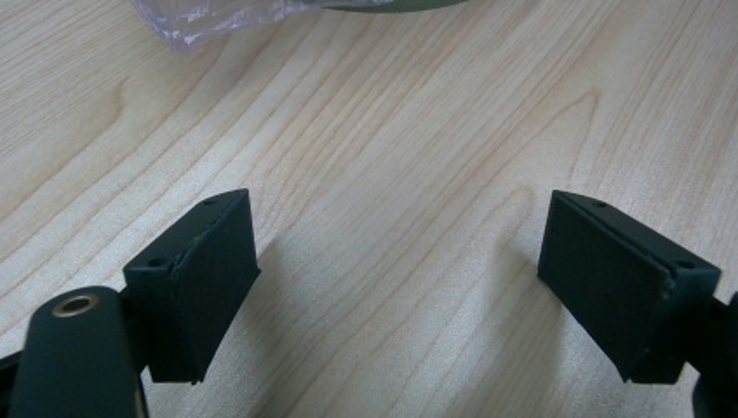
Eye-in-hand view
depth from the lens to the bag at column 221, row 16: 14.3 cm
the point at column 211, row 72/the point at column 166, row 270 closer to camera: the point at column 166, row 270
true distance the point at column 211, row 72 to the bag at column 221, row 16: 2.6 cm
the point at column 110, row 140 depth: 12.2 cm
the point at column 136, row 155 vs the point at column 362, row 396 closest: the point at column 362, row 396
